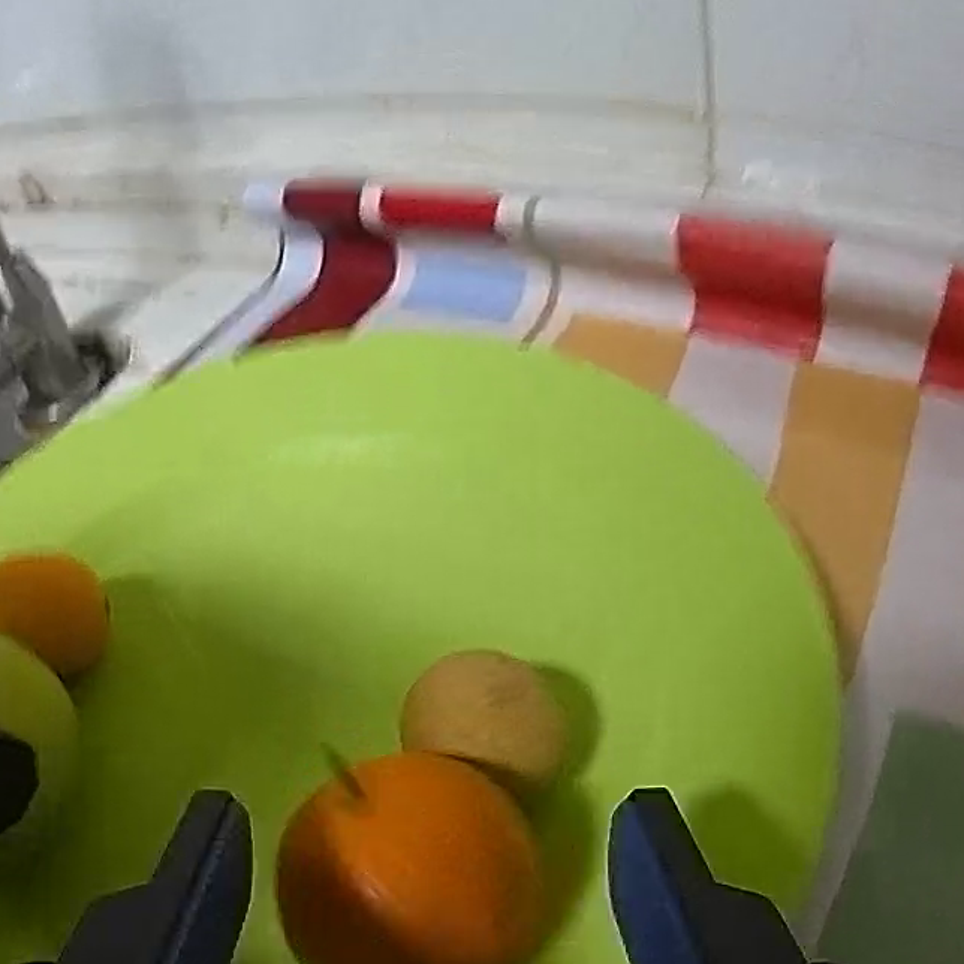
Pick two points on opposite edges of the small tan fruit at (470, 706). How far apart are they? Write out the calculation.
Real span ~ 2.8 cm
Opposite edges: (412, 686), (565, 740)
Apparent span = sqrt((565 - 412)**2 + (740 - 686)**2) = 162 px
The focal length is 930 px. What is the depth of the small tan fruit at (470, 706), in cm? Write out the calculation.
Distance = focal length * real span / apparent span = 930 * 2.8 / 162 = 16.1 cm
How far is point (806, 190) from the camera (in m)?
0.23
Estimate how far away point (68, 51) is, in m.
0.33
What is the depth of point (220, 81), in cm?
30.5
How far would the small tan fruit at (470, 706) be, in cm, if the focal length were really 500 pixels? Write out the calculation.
Distance = focal length * real span / apparent span = 500 * 2.8 / 162 = 8.6 cm
